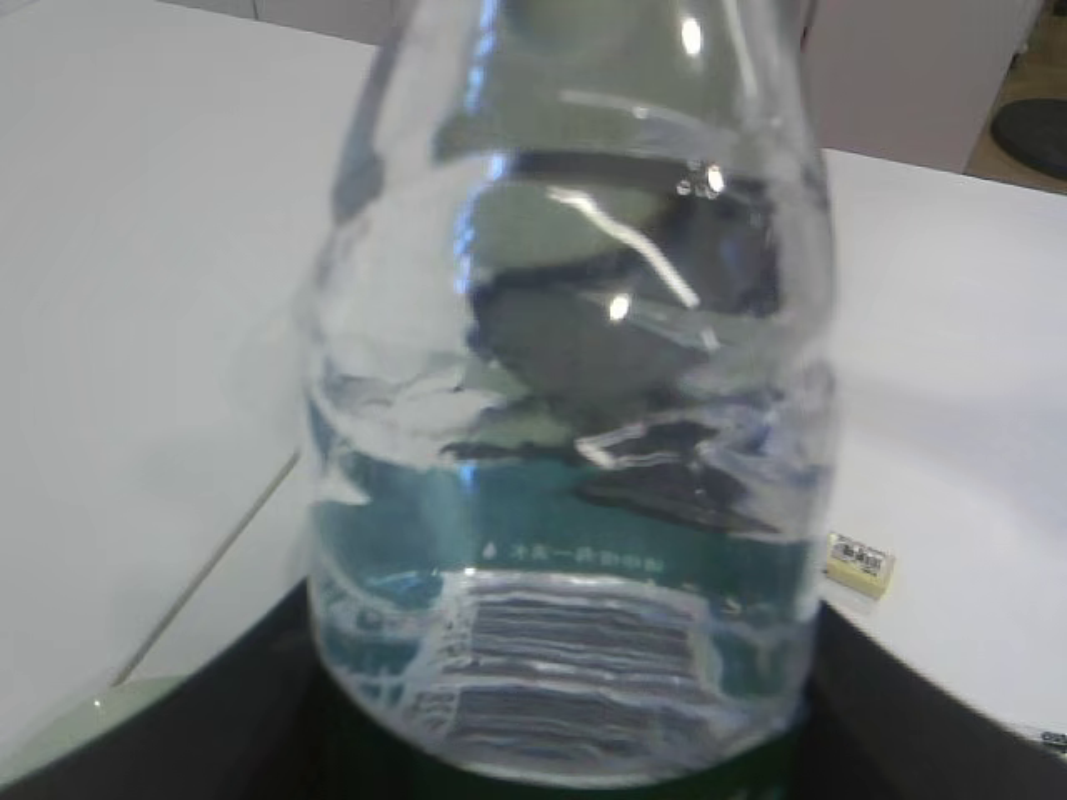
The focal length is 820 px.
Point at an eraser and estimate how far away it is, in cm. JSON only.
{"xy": [859, 564], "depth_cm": 40.6}
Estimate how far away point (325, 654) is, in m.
0.09
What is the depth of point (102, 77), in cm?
78.2
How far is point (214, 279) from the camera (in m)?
0.57
